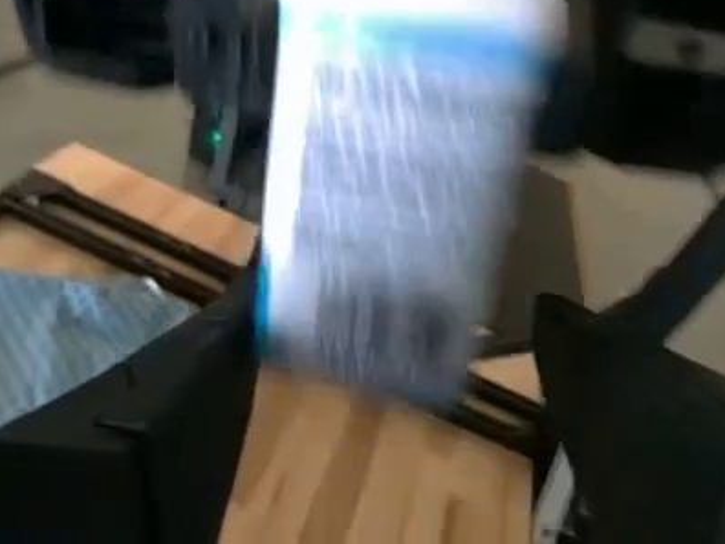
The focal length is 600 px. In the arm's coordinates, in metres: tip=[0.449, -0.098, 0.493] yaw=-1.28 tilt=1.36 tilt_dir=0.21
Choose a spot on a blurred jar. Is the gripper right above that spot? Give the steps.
Blurred jar: pixel (396, 196)
Going straight down, the gripper lands: below the picture
Offset right in the picture ≈ -0.014 m
Offset up in the picture ≈ -0.008 m (measured parallel to the ground, though from here the point appears above the landing spot)
Picture right, in the arm's axes = (cos(yaw), sin(yaw)) = (cos(-1.28), sin(-1.28)) = (0.287, -0.958)
Picture up, in the arm's axes = (-sin(yaw), cos(yaw)) = (0.958, 0.287)
Move = offset right × picture right + offset up × picture up = -0.014 × (0.287, -0.958) + (-0.008) × (0.958, 0.287) = (-0.012, 0.011) m
New position = tip + move = (0.449, -0.098) + (-0.012, 0.011) = (0.437, -0.087) m
Length of the move = √((-0.012)² + 0.011²) = 0.016 m
Lined up (within 0.02 m)? 0.016 < 0.02, so yes
